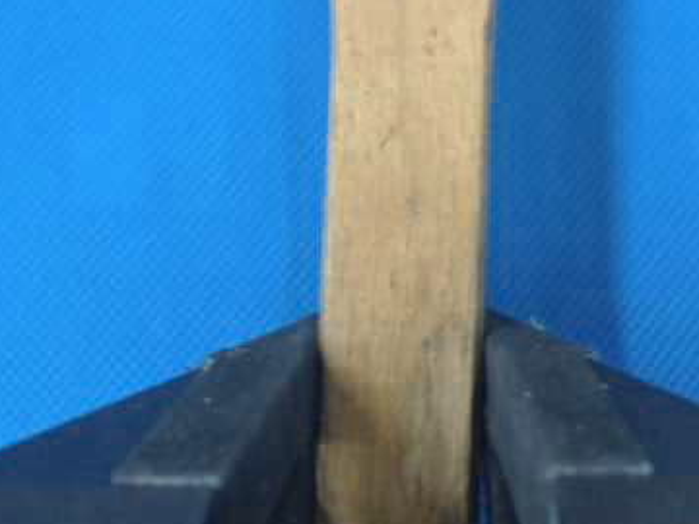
<question>How far does pixel x=237, y=216 lie from the point of view of this shot?</question>
<answer>About 16.5 centimetres</answer>
<question>Camera distance of the hammer at x=404, y=179?</question>
<answer>About 13.2 centimetres</answer>
<question>What's the distance from my viewpoint to pixel x=105, y=315?</question>
<answer>About 16.4 centimetres</answer>
<question>How far is pixel x=544, y=117 from me, looking through this camera?</question>
<answer>About 16.7 centimetres</answer>
<question>What is the distance between the camera and pixel x=53, y=387?</question>
<answer>About 16.2 centimetres</answer>
<question>What's the camera's distance to pixel x=200, y=294?</question>
<answer>About 16.4 centimetres</answer>
<question>What distance is pixel x=311, y=18 from the camera at?</question>
<answer>About 17.1 centimetres</answer>
<question>How far apart are pixel x=53, y=387 and the hammer at x=404, y=179 in real space, point to point?</question>
<answer>About 5.9 centimetres</answer>
